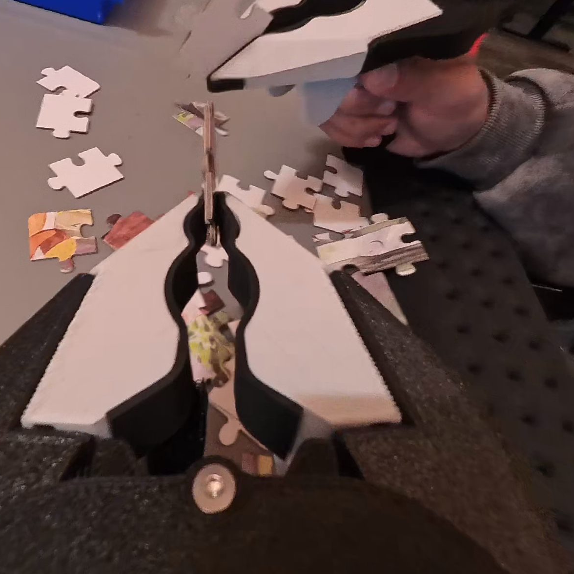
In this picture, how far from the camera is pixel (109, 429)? The camera is 62 mm from pixel (109, 429).
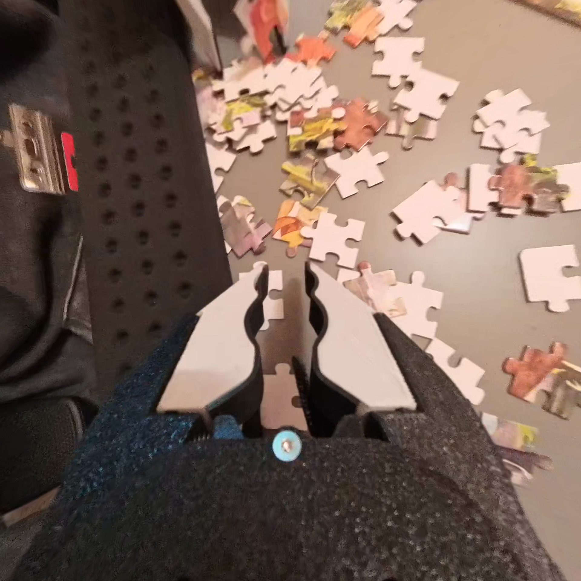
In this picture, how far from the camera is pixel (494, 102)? The camera is 172 mm from pixel (494, 102).
